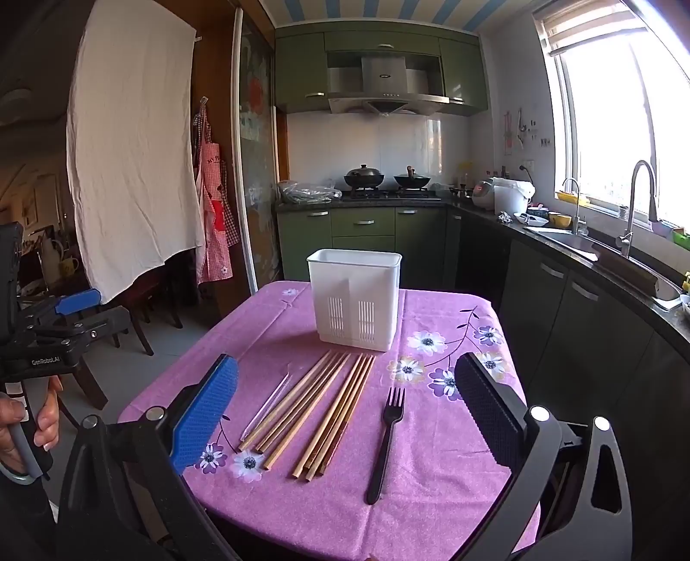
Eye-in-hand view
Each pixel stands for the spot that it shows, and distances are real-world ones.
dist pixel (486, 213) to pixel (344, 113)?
~1551mm.
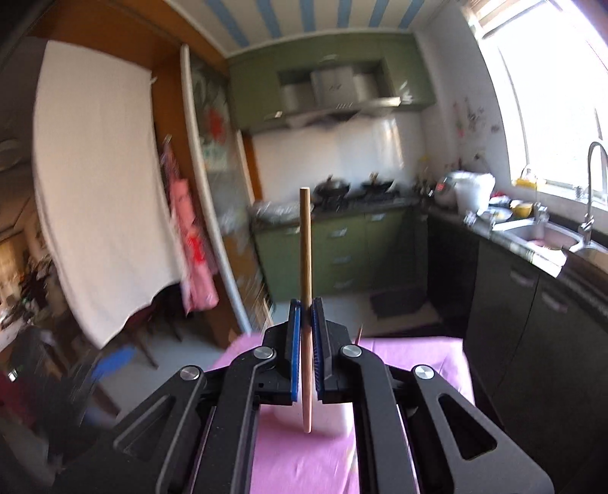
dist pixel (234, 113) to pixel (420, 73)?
~1692mm.
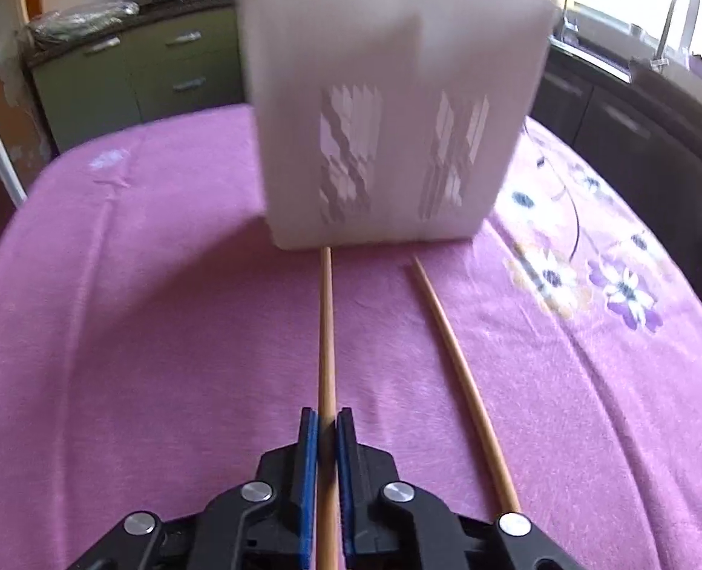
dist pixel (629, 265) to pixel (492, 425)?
~202mm.
